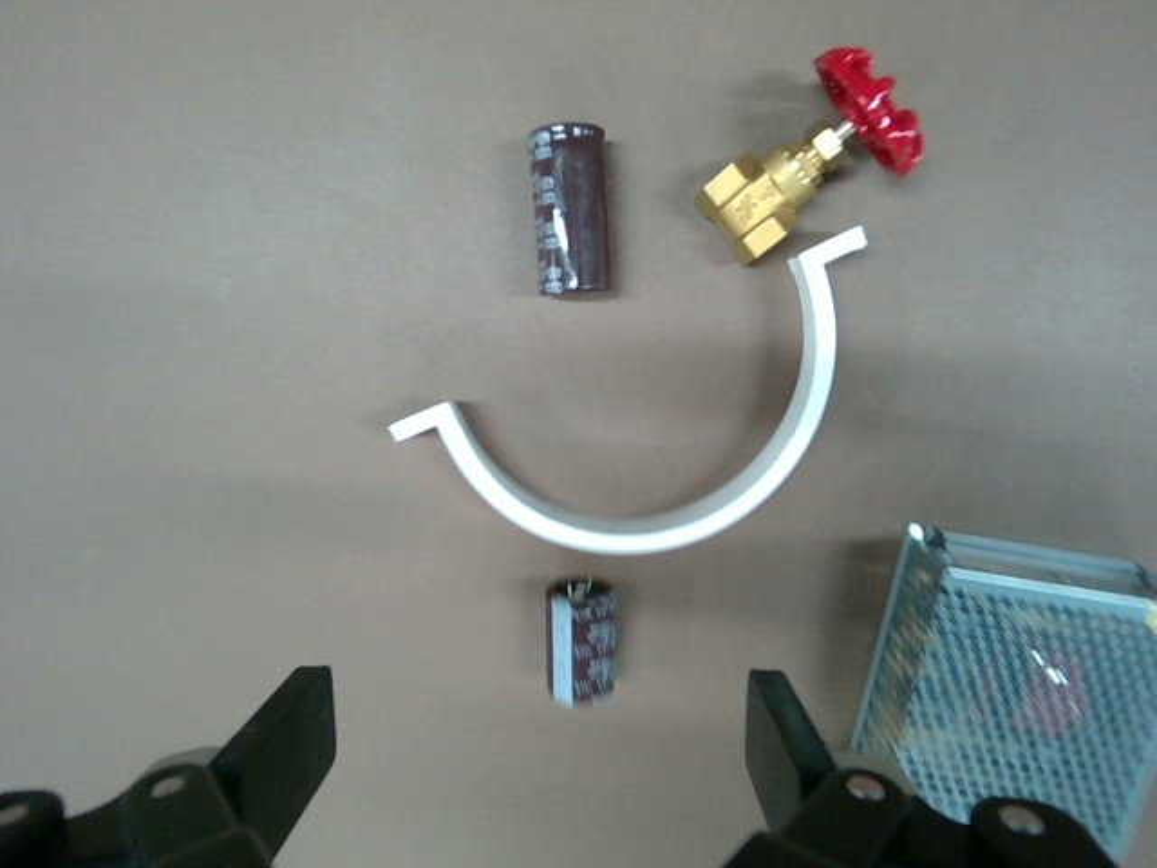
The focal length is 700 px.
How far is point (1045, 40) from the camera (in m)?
0.265
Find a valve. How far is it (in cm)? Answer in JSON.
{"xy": [752, 199], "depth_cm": 25.9}
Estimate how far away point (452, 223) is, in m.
0.289
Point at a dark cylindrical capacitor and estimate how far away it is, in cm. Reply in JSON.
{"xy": [568, 167], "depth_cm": 25.8}
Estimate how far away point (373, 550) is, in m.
0.317
